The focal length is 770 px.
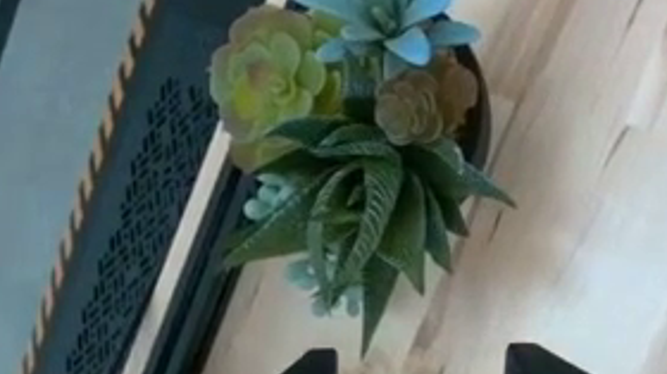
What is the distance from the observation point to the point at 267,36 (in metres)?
0.291

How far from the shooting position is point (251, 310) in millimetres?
370

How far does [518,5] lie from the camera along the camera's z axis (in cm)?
33.0

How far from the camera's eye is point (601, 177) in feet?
0.996

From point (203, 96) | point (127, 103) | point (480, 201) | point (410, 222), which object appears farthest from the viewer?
point (127, 103)

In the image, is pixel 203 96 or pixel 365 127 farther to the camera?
pixel 203 96

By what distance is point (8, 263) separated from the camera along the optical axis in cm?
167.0

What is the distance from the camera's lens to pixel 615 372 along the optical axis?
11.42 inches

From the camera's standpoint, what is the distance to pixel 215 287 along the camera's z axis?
0.366m

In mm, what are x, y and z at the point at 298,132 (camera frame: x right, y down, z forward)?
(-11, -17, 250)

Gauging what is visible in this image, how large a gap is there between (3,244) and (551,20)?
1.593 meters

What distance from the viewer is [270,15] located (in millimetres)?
294

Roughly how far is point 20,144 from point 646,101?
5.280 ft

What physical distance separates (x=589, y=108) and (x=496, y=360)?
0.109 metres

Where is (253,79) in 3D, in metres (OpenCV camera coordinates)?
(-0.029, -0.039, 0.290)

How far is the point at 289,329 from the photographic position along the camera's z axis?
0.360 metres

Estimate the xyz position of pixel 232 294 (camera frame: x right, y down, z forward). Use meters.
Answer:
(-0.049, 0.053, 0.376)

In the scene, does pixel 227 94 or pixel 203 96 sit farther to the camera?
pixel 203 96

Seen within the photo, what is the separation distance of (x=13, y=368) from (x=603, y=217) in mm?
1584

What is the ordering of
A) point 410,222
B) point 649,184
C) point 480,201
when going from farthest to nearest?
point 480,201 > point 649,184 > point 410,222

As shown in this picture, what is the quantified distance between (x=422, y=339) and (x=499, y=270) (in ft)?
0.147

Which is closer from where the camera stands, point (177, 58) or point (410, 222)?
point (410, 222)

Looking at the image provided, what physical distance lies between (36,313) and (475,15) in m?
1.482
